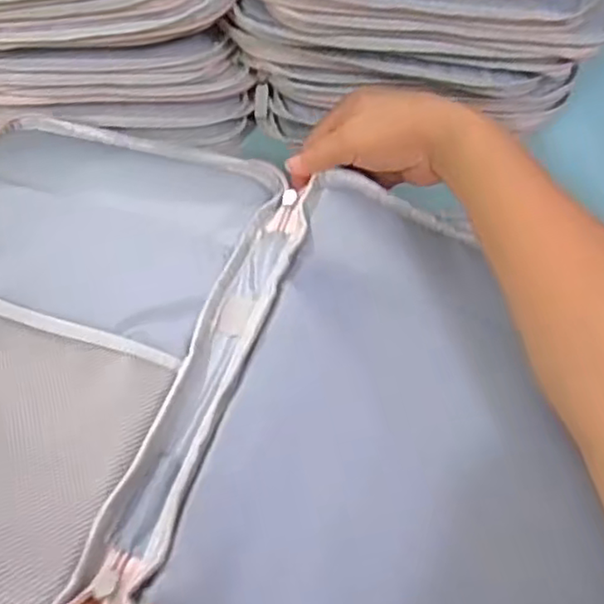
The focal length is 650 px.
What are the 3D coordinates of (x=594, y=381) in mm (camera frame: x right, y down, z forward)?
(121, 33, 307)

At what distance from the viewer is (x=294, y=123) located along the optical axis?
0.514 m

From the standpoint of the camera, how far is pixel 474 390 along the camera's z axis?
0.367 meters

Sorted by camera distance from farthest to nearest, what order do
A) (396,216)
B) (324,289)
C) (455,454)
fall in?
(396,216) > (324,289) > (455,454)

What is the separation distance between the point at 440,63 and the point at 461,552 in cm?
30.5

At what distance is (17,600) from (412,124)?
1.003ft

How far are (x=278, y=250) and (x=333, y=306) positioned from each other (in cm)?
4.8

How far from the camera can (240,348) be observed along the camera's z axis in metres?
0.355

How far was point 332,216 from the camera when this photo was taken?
411 millimetres

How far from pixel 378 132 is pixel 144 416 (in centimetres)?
20.4

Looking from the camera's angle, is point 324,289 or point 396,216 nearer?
point 324,289

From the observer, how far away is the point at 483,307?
0.399 m

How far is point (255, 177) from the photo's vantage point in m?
0.436

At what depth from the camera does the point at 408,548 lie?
32.1 cm

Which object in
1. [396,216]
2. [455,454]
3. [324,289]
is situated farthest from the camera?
[396,216]

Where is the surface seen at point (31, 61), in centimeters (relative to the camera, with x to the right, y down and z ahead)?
(-19.6, -17.4, 43.8)

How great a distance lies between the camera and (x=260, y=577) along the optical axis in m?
0.291

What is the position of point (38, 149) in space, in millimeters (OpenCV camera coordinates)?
(-190, -110, 442)

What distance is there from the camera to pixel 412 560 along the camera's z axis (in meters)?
0.319

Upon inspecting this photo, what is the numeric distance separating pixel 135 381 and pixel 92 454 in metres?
0.045
